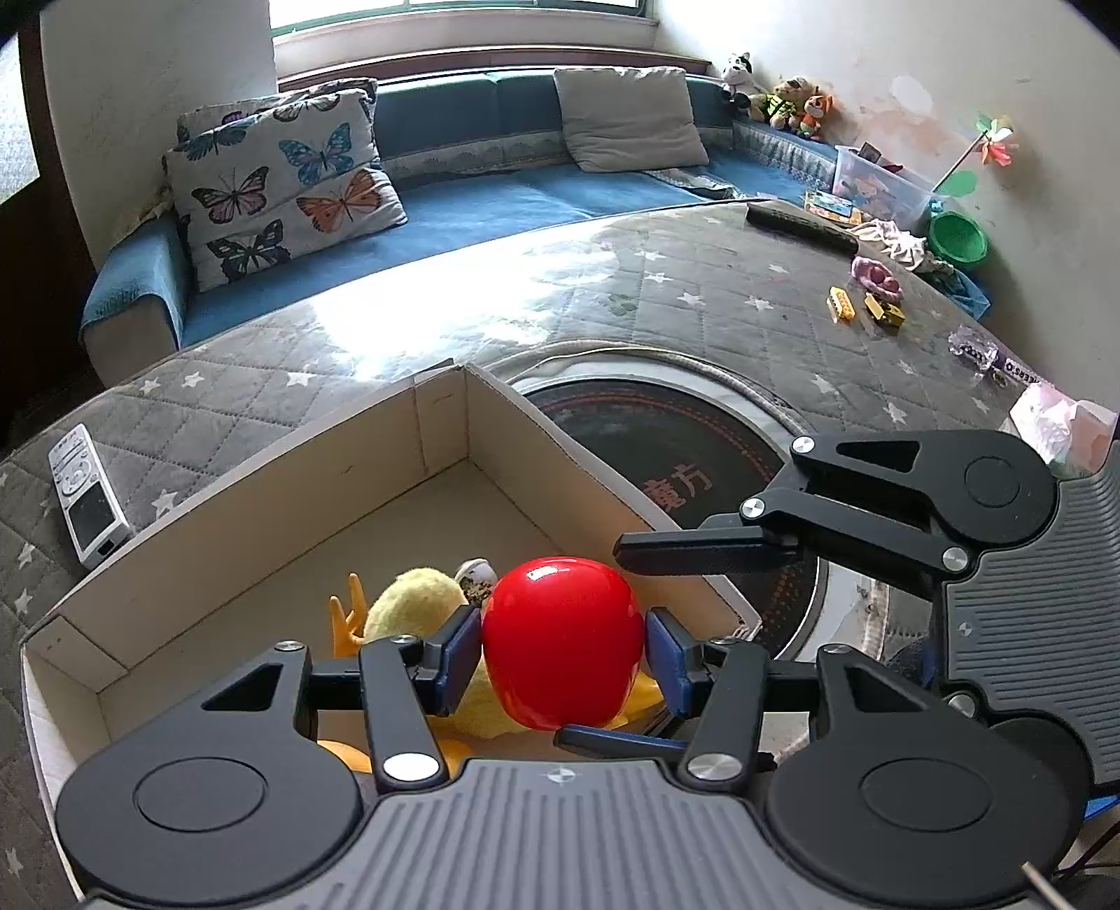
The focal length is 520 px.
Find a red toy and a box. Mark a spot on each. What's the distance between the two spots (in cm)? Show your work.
Red toy: at (561, 620), depth ≈ 14.0 cm
Box: at (888, 197), depth ≈ 143.9 cm
Offset in the image plane ≈ 167.1 cm
Depth offset = 143.9 - 14.0 = 129.9 cm
Total distance = √(offset in the image plane² + depth offset²) = √(167.1² + 129.9²) = 211.7 cm
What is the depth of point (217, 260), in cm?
103.9
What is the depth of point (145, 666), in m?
0.199
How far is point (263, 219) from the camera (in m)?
1.072
